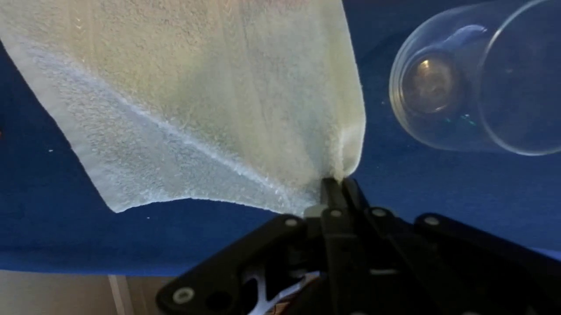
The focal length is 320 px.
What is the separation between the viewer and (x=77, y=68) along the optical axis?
214 millimetres

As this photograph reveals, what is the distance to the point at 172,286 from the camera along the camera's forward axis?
3.48 inches

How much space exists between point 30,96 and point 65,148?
4.2cm

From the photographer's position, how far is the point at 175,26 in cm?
21.1

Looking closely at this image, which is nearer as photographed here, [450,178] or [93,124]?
[93,124]

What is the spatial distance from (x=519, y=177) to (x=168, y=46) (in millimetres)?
297

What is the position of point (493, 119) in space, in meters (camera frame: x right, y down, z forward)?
(0.165, -0.032, 0.253)

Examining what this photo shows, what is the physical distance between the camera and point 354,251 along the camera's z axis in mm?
96

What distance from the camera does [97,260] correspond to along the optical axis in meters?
0.273

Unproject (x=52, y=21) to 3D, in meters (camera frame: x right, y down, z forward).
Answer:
(-0.149, -0.090, 0.208)

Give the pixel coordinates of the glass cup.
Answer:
(460, 81)

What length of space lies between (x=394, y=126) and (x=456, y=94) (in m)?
0.050

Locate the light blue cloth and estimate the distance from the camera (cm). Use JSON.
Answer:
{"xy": [197, 100], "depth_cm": 21.7}

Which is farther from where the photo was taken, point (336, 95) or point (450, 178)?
point (450, 178)

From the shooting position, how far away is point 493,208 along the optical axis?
0.923 ft

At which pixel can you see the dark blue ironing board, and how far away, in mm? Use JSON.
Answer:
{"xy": [460, 188], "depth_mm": 272}

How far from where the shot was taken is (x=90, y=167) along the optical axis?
0.236 m

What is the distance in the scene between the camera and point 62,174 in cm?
25.0

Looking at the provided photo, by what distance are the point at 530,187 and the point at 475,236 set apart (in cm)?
22.2

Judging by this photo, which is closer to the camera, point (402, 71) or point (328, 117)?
point (328, 117)
